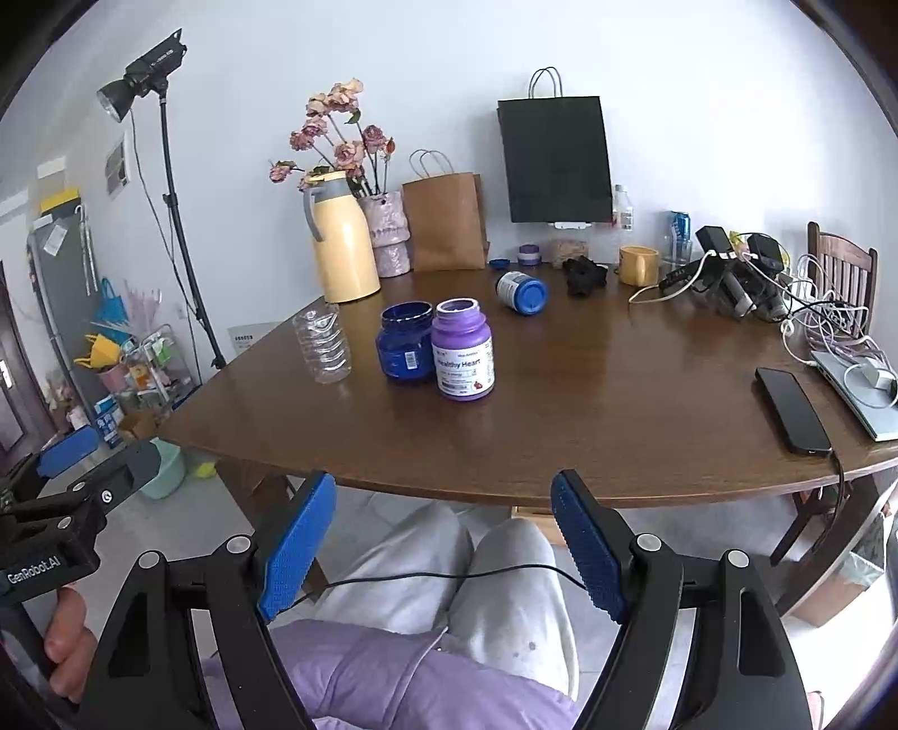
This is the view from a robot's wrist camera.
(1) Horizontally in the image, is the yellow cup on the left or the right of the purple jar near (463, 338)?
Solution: right
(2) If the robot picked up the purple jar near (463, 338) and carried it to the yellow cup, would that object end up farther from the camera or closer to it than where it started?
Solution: farther
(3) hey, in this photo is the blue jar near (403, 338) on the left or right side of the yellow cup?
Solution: left
